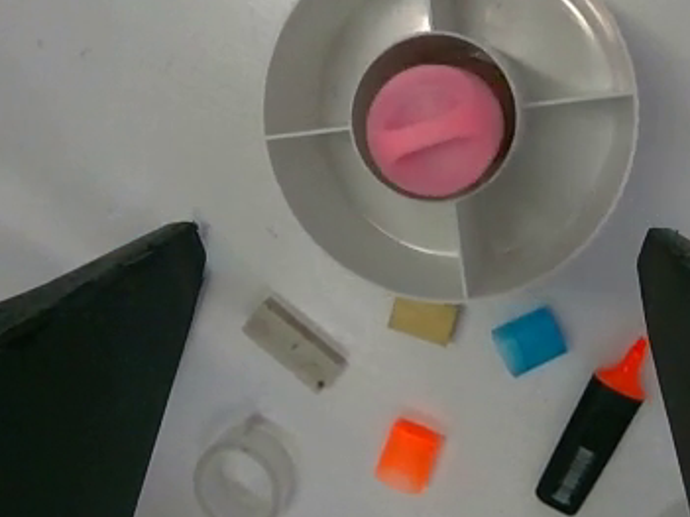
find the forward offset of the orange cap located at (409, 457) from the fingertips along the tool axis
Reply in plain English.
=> 53 millimeters from the fingertips.
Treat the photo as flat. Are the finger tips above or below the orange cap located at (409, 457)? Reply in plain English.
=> In the photo, the finger tips are above the orange cap located at (409, 457).
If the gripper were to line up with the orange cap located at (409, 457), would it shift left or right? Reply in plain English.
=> Left, judging by the image.
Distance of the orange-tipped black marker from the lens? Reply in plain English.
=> Roughly 376 millimeters.
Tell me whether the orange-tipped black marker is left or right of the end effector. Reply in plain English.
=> Right, judging by the image.
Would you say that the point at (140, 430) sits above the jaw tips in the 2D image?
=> No.
